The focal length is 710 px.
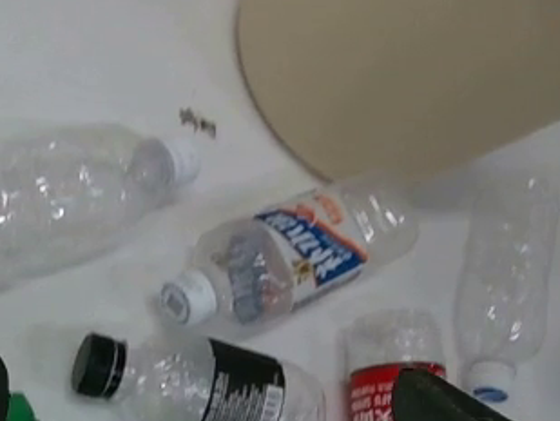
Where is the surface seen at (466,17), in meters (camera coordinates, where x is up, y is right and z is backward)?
(0.101, 0.098, -0.401)

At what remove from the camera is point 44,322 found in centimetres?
36.3

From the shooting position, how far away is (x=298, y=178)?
20.74 inches

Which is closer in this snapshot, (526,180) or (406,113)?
(406,113)

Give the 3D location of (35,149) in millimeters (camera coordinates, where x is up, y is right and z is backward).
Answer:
(34, -139, -400)

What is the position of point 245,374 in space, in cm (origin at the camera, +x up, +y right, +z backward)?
(-8.4, -1.8, -35.8)

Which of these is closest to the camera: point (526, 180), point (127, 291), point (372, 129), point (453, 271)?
point (127, 291)

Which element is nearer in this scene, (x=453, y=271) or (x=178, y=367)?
(x=178, y=367)

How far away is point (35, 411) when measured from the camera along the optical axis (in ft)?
1.122

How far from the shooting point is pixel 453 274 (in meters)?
0.605

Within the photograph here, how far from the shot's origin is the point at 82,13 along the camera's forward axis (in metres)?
0.458

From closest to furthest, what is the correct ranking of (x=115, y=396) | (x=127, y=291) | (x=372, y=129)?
1. (x=115, y=396)
2. (x=127, y=291)
3. (x=372, y=129)

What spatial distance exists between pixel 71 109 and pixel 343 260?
185 mm

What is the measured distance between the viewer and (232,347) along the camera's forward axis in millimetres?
372

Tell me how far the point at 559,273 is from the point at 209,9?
0.424 m

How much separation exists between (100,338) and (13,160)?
11.6 cm

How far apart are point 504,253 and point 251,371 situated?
0.345 meters

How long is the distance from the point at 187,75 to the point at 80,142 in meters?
0.107

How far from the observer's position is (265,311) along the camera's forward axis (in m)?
0.397

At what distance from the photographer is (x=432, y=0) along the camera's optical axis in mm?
406

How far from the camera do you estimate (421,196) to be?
24.24 inches

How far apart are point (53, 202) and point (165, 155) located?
6.8 cm

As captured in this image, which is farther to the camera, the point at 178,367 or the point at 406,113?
the point at 406,113
